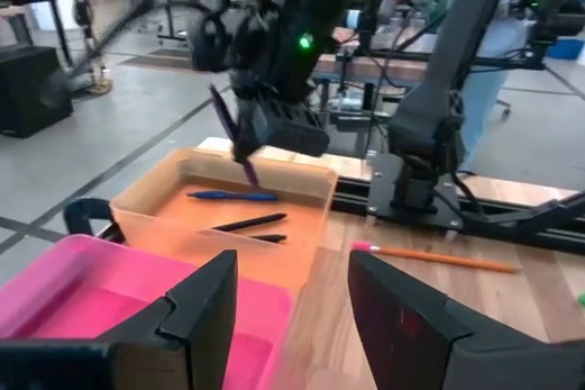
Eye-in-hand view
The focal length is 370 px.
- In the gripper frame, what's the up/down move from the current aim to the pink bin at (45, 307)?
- 17.3 cm down
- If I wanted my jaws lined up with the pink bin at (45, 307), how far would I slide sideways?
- 24.1 cm to the left
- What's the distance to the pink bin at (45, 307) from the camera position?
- 37.6 cm
